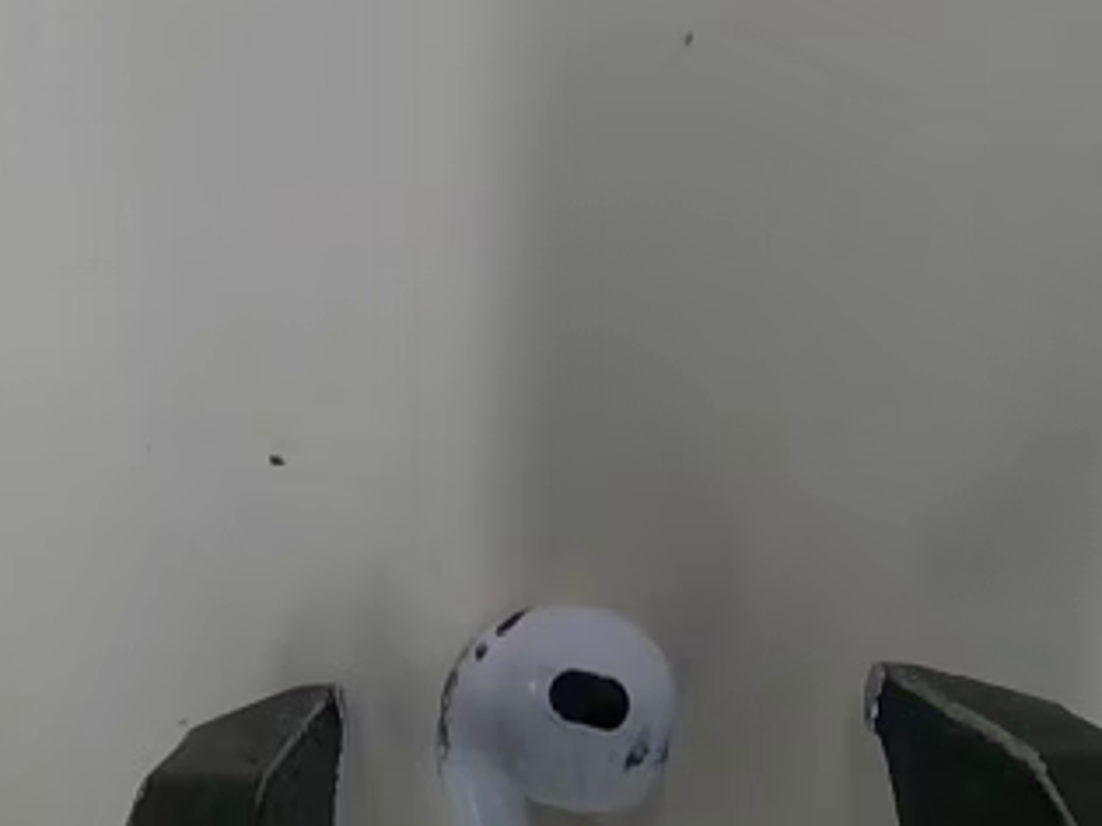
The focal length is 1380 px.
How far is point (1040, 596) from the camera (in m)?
0.105
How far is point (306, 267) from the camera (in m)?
0.098
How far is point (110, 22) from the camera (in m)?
0.093
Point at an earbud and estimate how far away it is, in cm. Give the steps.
Position in the image: (561, 691)
Endpoints: (441, 708), (603, 811)
Size in pixels = √((603 - 441)² + (811 - 708)²) = 192 px
Physical size ≈ 1.5 cm
Distance = focal length × physical size / size in pixels = 1380 × 1.5 / 192 = 10.8 cm
